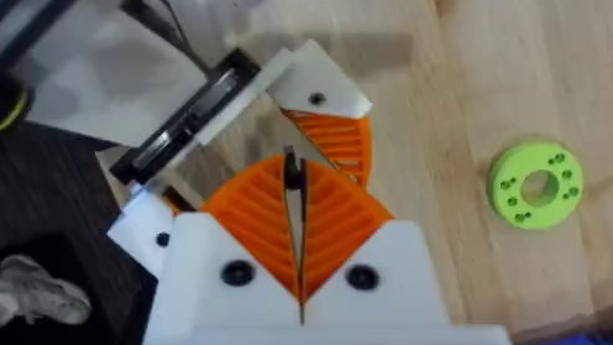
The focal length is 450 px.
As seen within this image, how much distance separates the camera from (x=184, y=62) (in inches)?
8.73

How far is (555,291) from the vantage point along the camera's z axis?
506 millimetres

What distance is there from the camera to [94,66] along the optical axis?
175 millimetres

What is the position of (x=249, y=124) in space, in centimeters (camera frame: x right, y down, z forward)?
(-5.7, -4.8, 44.2)

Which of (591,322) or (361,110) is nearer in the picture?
(361,110)

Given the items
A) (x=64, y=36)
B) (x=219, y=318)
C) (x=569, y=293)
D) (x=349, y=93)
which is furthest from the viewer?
(x=569, y=293)

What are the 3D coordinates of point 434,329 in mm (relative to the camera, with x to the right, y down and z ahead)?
(32, 40, 117)

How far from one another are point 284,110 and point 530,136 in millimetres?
301

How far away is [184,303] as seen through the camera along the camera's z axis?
0.427ft

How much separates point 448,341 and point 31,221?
1568 mm

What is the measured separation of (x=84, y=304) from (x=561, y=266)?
1398 mm

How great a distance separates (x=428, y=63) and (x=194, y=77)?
27.0 cm

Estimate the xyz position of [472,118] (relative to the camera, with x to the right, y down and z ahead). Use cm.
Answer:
(16.3, -5.4, 44.9)

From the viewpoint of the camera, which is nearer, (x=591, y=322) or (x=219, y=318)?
(x=219, y=318)

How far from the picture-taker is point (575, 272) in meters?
0.500

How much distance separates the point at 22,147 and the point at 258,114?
1185 millimetres

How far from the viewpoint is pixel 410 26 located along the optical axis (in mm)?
423

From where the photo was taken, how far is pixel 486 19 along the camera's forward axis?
0.424 meters

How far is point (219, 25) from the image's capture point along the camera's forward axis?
0.415 metres

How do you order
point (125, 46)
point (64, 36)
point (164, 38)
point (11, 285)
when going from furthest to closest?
point (11, 285)
point (164, 38)
point (125, 46)
point (64, 36)

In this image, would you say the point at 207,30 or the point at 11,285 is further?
the point at 11,285

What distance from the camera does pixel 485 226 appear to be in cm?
48.2

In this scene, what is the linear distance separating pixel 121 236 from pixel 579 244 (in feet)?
1.502
